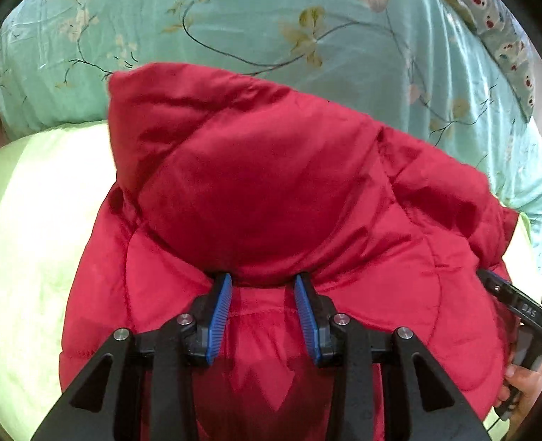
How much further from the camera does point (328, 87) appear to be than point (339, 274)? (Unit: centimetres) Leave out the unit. 8.2
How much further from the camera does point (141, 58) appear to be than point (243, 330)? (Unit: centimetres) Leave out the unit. 5.2
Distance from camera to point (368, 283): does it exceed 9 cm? Yes.
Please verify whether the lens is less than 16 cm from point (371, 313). Yes.
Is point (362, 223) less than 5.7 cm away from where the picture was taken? No.
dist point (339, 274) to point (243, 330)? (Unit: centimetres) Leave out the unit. 6.2
